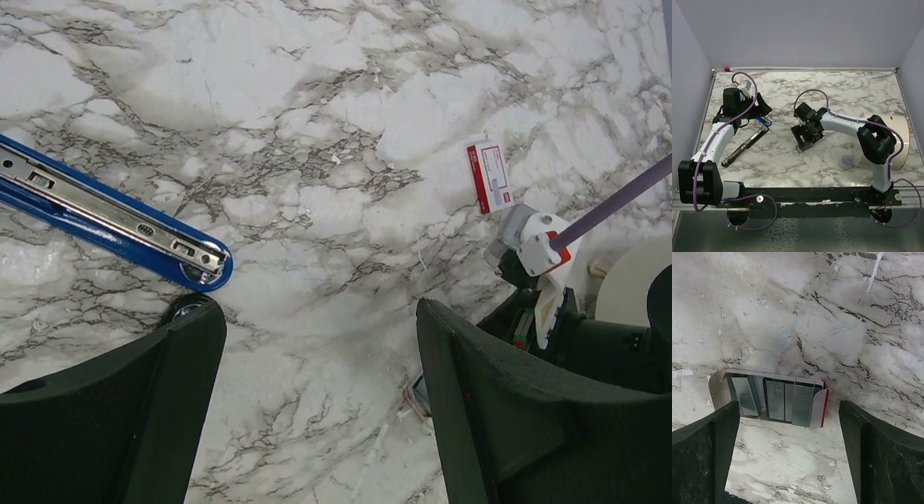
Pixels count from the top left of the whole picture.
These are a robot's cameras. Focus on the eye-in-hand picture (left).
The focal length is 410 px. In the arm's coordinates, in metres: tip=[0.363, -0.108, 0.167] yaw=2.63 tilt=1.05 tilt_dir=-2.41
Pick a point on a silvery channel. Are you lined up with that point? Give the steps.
Silvery channel: at (116, 215)
Spot straight below the gripper: (218, 302)
Offset right in the picture ≈ -0.064 m
Offset up in the picture ≈ 0.050 m
Picture right, in the arm's axes = (cos(yaw), sin(yaw)) = (cos(2.63), sin(2.63)) = (-0.872, 0.490)
Picture up, in the arm's axes = (-sin(yaw), cos(yaw)) = (-0.490, -0.872)
Move = offset right × picture right + offset up × picture up = -0.064 × (-0.872, 0.490) + 0.050 × (-0.490, -0.872) = (0.031, -0.075) m
New position = tip + move = (0.363, -0.108) + (0.031, -0.075) = (0.394, -0.183) m
Distance to move = √(0.031² + (-0.075)²) = 0.081 m
Lined up (within 0.02 m)? 0.081 ≥ 0.02, so no
